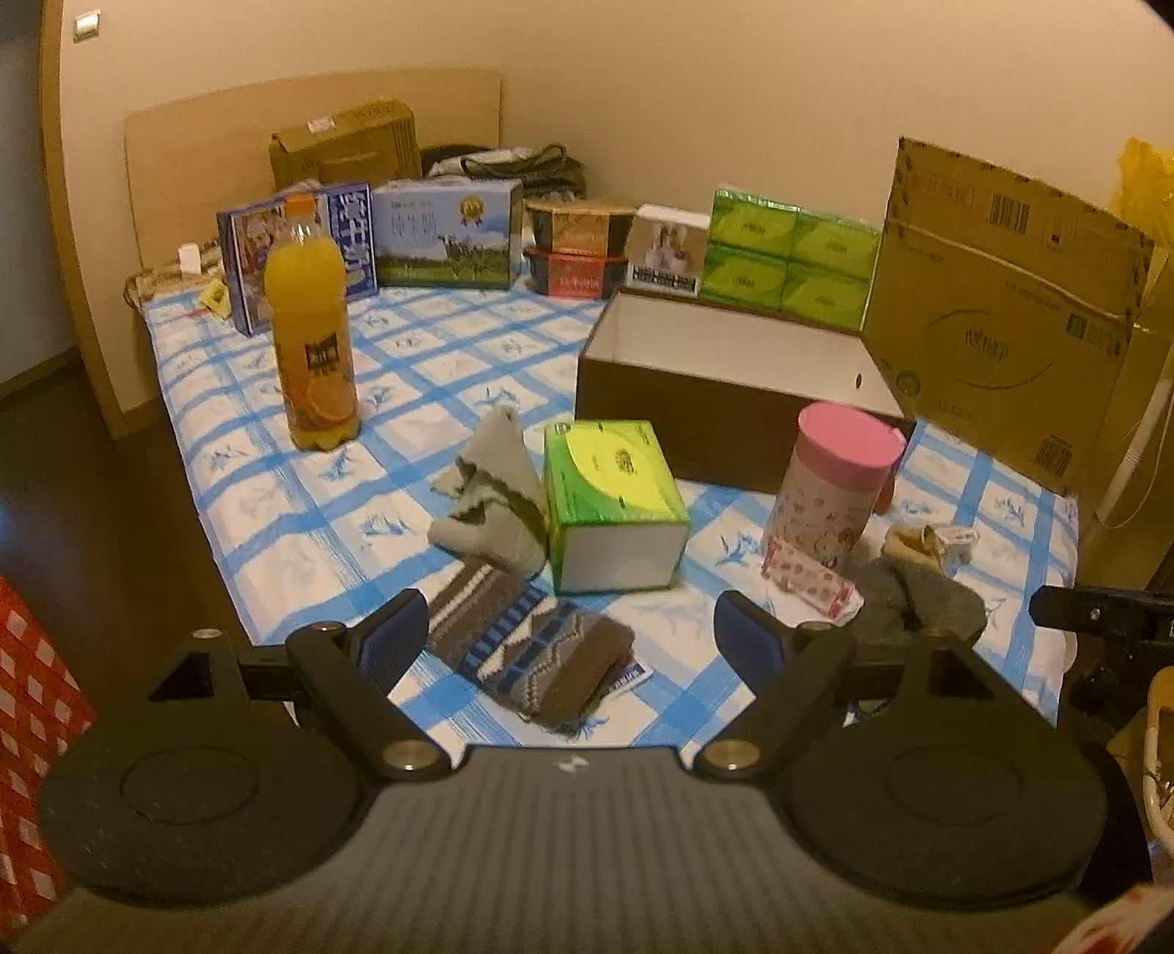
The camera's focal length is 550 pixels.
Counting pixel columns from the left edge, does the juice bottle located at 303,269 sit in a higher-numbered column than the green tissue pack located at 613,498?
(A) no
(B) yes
(A)
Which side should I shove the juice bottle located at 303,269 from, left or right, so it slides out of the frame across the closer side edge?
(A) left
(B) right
(B)
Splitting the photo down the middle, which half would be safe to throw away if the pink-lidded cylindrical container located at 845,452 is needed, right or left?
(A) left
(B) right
(A)
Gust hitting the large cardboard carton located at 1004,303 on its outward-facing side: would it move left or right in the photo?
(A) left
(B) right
(A)
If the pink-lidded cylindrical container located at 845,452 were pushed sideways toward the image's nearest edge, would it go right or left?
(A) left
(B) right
(B)
